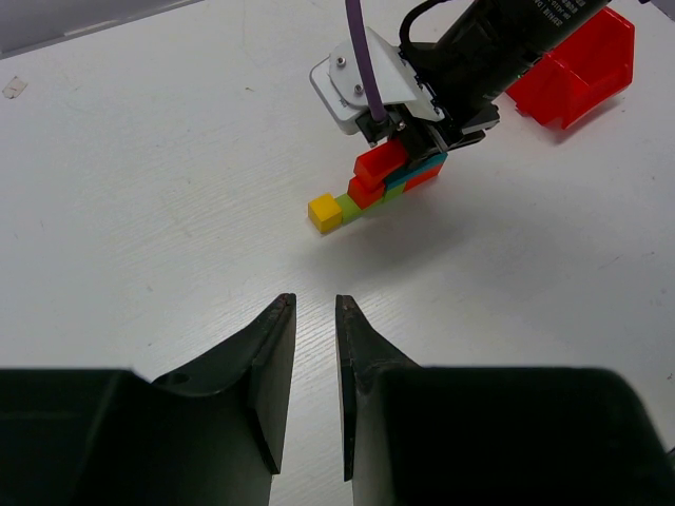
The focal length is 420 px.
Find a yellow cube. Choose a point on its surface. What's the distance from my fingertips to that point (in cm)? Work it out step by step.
Where the fingertips would meet: at (314, 303), depth ≈ 14.9 cm
Yellow cube: at (324, 211), depth ≈ 40.1 cm
Ahead = object depth − fingertip depth = 40.1 − 14.9 = 25.2 cm
Right of the fingertips ≈ 0.0 cm
Down from the fingertips ≈ -6.1 cm
Distance = √(ahead² + right² + down²) = √(25.2² + 0.0² + (-6.1)²) = 25.9 cm
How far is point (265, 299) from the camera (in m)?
0.387
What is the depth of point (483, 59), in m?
0.258
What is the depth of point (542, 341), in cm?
38.7
